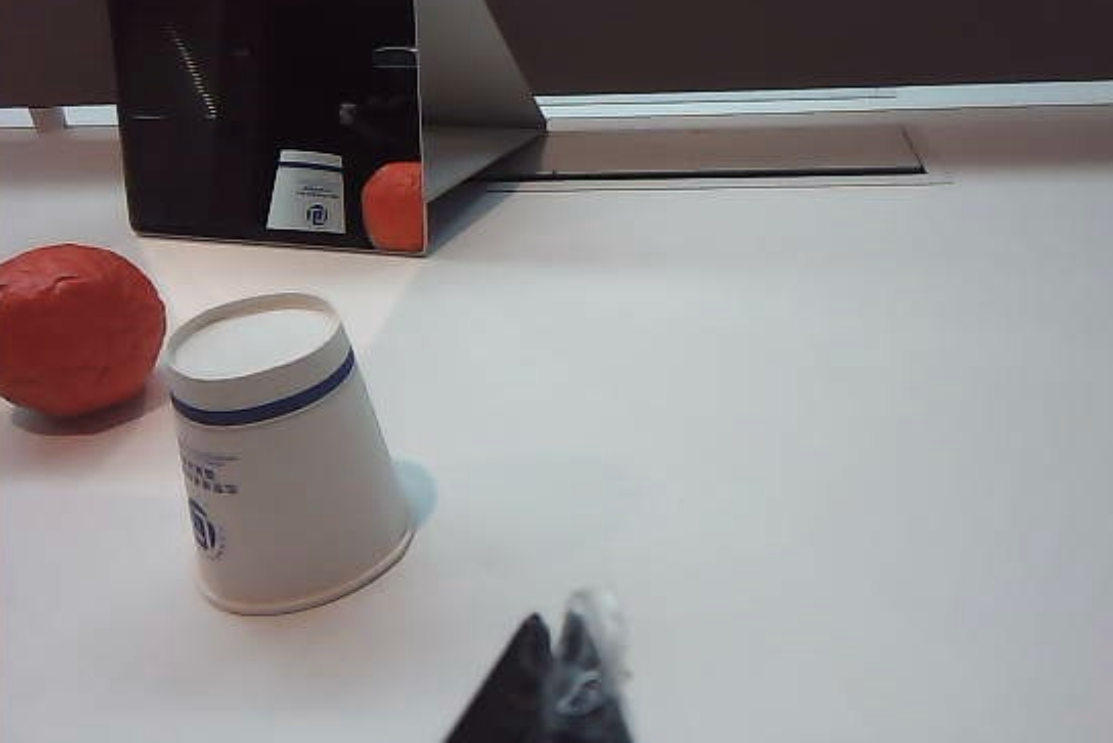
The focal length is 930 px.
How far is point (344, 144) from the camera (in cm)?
53.3
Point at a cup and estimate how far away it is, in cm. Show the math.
Location: (299, 514)
Opposite edges: (265, 295), (314, 604)
Size in pixels = sqrt((314 - 265)**2 + (604 - 295)**2) = 313 px
Real size ~ 10.4 cm
Distance from the camera = focal length * real size / size in pixels = 930 * 10.4 / 313 = 30.9 cm
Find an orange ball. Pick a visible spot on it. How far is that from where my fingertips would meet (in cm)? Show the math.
Where the fingertips would meet: pixel (559, 627), depth ~ 9.6 cm
Orange ball: pixel (72, 318), depth ~ 37.7 cm
Ahead = object depth - fingertip depth = 37.7 - 9.6 = 28.1 cm
Right of the fingertips ~ -22.2 cm
Down from the fingertips ~ -1.6 cm
Total distance = sqrt(ahead**2 + right**2 + down**2) = sqrt(28.1**2 + (-22.2)**2 + (-1.6)**2) = 35.8 cm
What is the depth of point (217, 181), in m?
0.56
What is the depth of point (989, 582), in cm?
30.4
